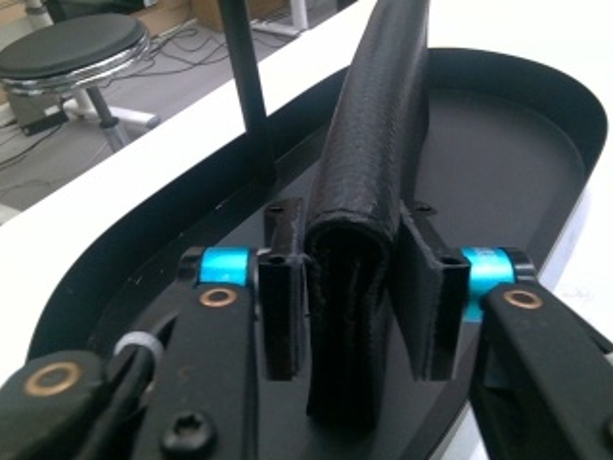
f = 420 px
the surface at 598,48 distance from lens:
30.8 cm
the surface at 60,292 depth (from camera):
15.5 cm
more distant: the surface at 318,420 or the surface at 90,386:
the surface at 318,420
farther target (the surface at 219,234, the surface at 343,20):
the surface at 343,20
